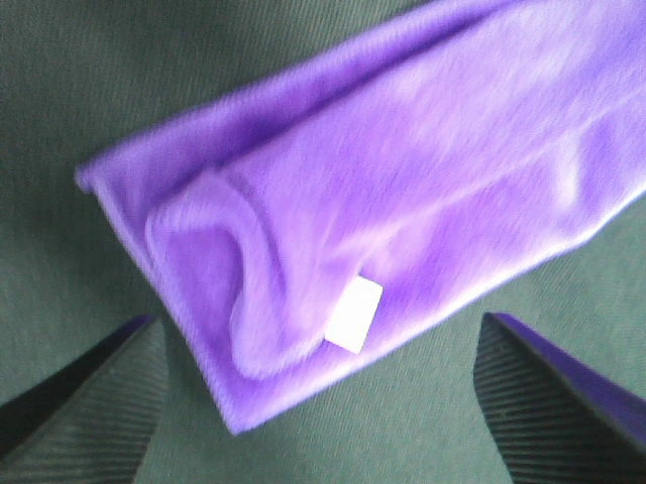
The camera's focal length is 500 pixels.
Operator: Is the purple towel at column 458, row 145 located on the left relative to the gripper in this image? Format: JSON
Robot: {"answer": false}
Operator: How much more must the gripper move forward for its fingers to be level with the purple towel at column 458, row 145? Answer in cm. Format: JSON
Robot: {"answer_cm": 12.2}
